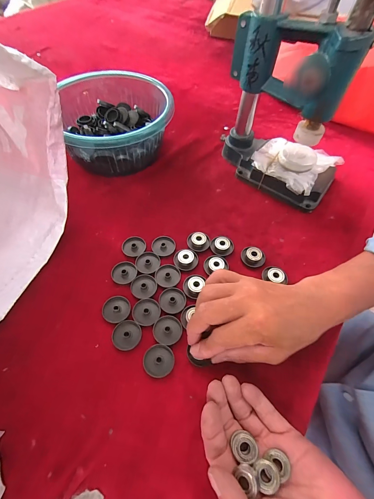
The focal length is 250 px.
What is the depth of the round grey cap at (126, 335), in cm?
28.5
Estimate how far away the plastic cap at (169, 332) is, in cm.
28.8
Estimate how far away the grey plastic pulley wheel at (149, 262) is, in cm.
33.6
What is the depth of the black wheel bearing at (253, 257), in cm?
34.6
